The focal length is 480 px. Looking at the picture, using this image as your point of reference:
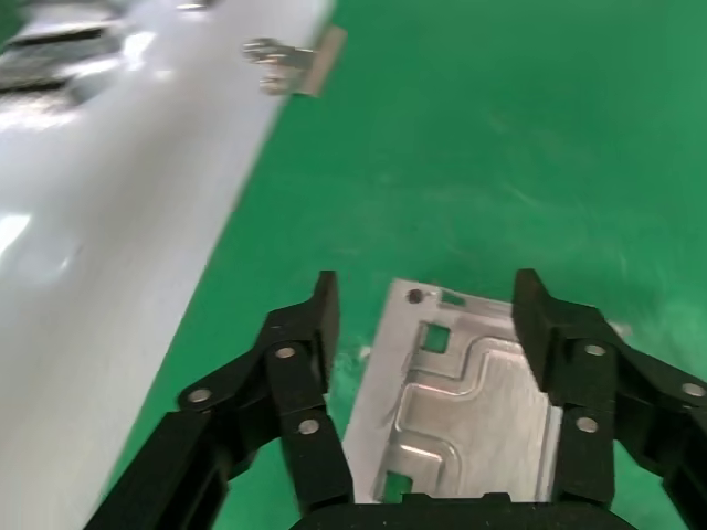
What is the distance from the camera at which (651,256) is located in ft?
0.791

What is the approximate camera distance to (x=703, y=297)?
22.7 cm

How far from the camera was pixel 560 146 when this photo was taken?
28.2 centimetres

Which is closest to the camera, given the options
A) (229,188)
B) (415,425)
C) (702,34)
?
(415,425)

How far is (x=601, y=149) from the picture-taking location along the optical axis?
27.6 centimetres

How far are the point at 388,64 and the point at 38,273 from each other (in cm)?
32.2

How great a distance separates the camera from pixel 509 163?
28.3 centimetres

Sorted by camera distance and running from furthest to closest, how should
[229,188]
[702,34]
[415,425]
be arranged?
1. [229,188]
2. [702,34]
3. [415,425]

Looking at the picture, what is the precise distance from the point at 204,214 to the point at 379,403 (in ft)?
0.802

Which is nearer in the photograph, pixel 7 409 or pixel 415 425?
pixel 415 425

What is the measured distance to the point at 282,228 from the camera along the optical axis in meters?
0.294

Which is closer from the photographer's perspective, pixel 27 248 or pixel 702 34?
pixel 702 34

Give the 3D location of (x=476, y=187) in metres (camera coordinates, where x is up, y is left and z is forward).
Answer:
(0.046, -0.073, 0.280)

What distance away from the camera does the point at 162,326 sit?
361mm

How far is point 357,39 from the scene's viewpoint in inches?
14.06

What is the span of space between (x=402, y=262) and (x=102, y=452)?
0.769 ft

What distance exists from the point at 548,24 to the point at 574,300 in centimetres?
21.1

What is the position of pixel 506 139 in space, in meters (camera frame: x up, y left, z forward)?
(0.078, -0.095, 0.291)

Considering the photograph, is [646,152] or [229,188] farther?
[229,188]

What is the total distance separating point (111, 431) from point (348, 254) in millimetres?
203

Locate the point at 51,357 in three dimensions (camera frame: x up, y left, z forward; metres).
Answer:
(-0.067, 0.218, 0.365)

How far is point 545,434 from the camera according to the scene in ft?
0.693

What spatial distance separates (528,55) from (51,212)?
1.347 ft
